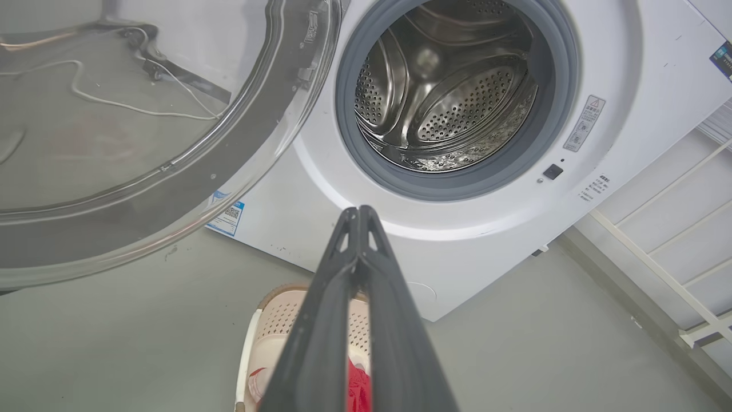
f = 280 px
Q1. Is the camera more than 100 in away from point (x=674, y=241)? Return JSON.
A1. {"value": false}

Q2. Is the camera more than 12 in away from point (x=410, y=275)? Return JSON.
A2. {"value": true}

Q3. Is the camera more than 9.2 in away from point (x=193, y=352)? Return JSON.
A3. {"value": true}

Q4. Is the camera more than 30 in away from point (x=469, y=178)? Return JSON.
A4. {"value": false}

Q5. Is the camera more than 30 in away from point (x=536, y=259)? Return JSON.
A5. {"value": true}

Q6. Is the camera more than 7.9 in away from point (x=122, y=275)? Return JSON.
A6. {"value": true}

